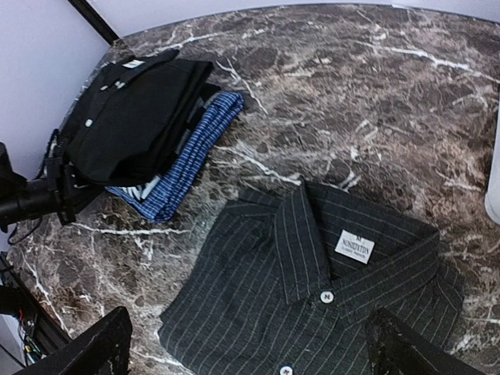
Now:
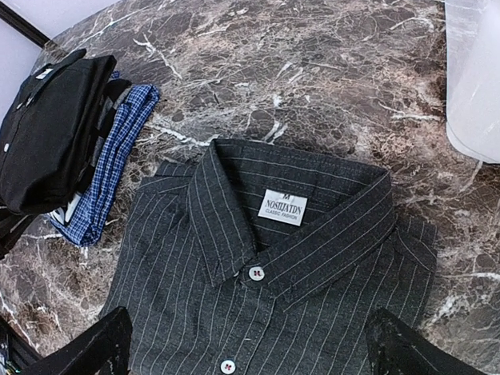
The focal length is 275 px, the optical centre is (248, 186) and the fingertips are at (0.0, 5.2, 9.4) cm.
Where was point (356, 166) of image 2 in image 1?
[416, 223]
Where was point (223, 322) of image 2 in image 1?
[288, 334]
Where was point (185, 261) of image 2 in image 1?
[262, 279]
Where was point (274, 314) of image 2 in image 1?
[333, 332]
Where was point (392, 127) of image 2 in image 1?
[443, 192]
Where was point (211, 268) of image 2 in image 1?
[288, 288]
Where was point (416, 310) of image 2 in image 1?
[442, 341]
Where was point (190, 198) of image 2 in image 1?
[276, 227]
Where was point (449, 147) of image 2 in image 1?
[484, 215]
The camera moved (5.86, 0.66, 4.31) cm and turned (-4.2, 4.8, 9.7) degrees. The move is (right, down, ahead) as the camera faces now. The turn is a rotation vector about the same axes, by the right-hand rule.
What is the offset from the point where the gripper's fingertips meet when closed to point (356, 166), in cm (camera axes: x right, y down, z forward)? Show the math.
Match in image 1: (416, 223)
Lens distortion: too large to triangulate
Depth ~ 18.9 cm
Right of the camera ~ 7.9 cm
Down from the camera ~ -1.5 cm
From the fingertips = (right, down, depth) - fingertips = (7.9, -1.5, 18.9) - (0.0, 5.2, 9.4) = (7.9, -6.7, 9.5) cm
Between the fingers? no
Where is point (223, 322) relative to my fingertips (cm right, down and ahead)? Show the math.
Match in image 1: (288, 334)
Lens distortion: too large to triangulate
Depth ~ 19.7 cm
Right of the camera ~ -1.9 cm
Down from the camera ~ 10.7 cm
From the fingertips = (right, down, depth) - fingertips = (-1.9, 10.7, 19.7) - (0.0, 5.2, 9.4) = (-1.9, 5.5, 10.3) cm
Between the fingers? no
